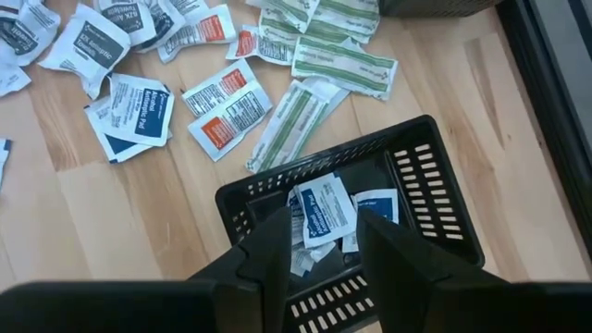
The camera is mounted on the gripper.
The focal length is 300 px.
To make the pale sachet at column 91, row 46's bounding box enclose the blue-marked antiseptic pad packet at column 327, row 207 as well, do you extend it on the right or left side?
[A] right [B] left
[A]
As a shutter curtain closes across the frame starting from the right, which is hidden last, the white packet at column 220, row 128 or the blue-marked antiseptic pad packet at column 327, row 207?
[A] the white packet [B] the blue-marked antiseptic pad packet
[A]
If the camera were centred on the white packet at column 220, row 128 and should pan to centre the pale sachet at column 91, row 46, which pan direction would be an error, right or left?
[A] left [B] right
[B]
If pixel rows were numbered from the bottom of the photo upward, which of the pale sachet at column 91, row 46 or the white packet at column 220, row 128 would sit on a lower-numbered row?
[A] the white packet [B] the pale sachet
[A]
